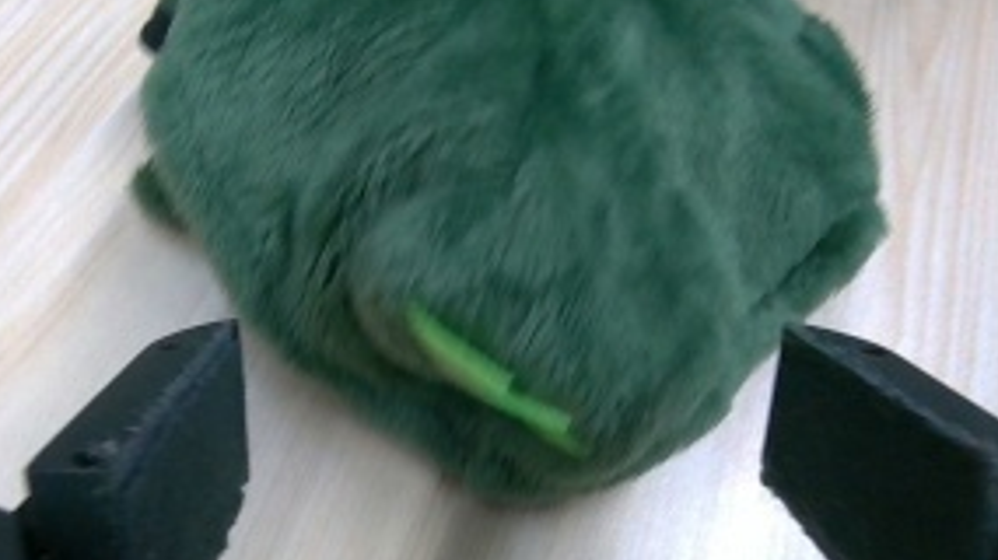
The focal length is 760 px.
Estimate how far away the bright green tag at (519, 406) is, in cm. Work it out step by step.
Physical span ≈ 3.7 cm
Opposite edges: (408, 325), (580, 451)
Span in pixels = √((580 - 408)² + (451 - 325)²) = 213 px
Distance from the camera = focal length · physical span / span in pixels = 760 · 3.7 / 213 = 13.2 cm
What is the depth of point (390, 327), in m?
0.130
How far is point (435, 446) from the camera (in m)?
0.157
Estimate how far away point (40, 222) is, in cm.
18.9
